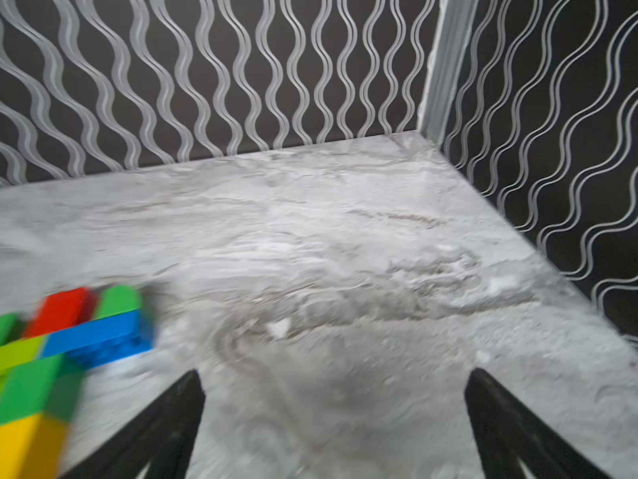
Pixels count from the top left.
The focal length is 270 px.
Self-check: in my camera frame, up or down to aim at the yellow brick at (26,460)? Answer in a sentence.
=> Aiming the end effector at the yellow brick at (26,460) requires, in the camera image, a move down.
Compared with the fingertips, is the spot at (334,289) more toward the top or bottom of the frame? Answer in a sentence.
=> The spot at (334,289) is closer to the top edge than the fingertips.
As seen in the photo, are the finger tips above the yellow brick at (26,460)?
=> Yes.
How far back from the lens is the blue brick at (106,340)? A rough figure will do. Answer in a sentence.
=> The camera's distance to the blue brick at (106,340) comes out to 203 millimetres.
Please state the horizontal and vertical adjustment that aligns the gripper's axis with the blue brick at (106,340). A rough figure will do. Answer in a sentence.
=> The in-plane displacement from the gripper axis to the blue brick at (106,340) amounts to 176 millimetres to the left and 69 millimetres down.
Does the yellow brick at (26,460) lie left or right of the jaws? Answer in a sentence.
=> Compared with the jaws, the yellow brick at (26,460) is off to the left.
